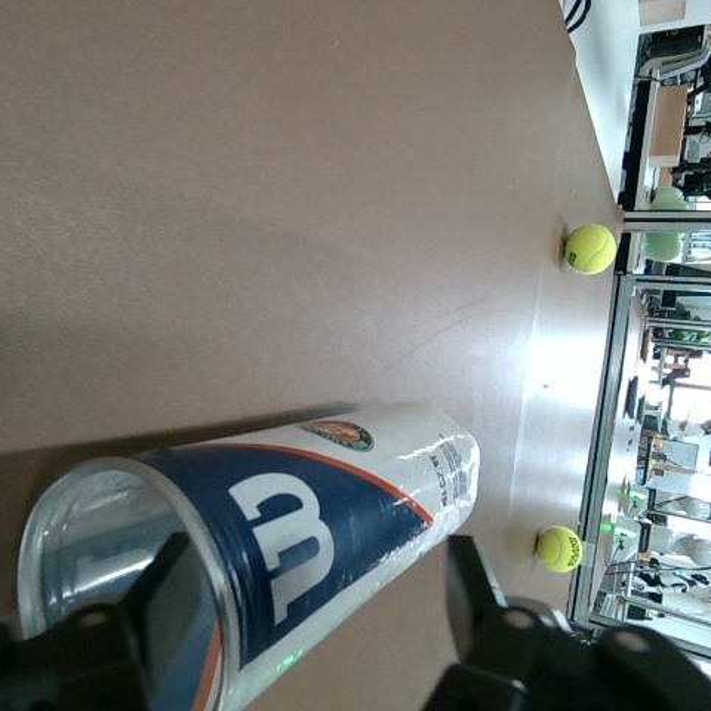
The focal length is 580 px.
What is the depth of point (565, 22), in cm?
67.1
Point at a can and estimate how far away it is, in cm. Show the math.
Location: (302, 517)
Endpoints: (231, 437), (275, 678)
Apparent span = sqrt((275 - 231)^2 + (678 - 437)^2) = 245 px
Real span ≈ 7.0 cm
Distance = focal length * real span / apparent span = 580 * 7.0 / 245 = 16.6 cm
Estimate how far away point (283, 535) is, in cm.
15.5
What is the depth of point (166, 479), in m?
0.147
